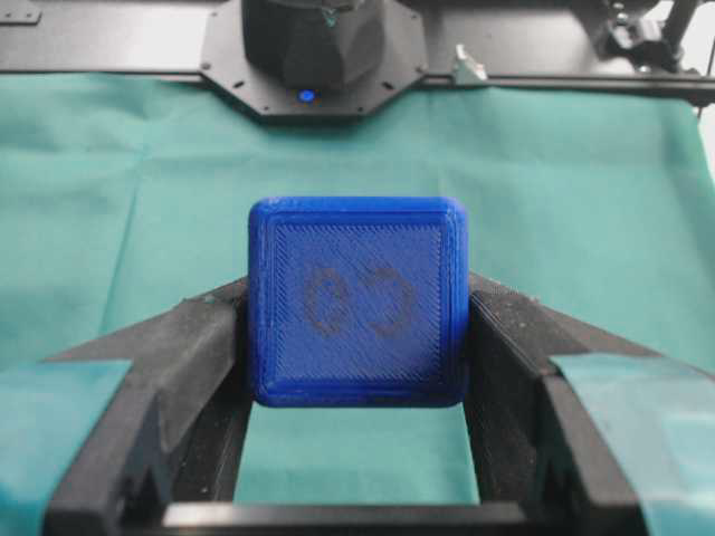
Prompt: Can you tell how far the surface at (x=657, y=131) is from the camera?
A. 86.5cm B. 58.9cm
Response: B. 58.9cm

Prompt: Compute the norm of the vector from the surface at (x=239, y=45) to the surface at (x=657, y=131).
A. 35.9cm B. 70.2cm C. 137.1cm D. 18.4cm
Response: A. 35.9cm

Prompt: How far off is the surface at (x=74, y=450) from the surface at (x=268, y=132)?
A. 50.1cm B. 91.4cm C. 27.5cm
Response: A. 50.1cm

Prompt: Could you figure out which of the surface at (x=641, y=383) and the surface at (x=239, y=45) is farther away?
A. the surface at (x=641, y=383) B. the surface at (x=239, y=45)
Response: B. the surface at (x=239, y=45)

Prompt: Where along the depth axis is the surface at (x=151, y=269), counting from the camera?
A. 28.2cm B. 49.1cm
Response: B. 49.1cm

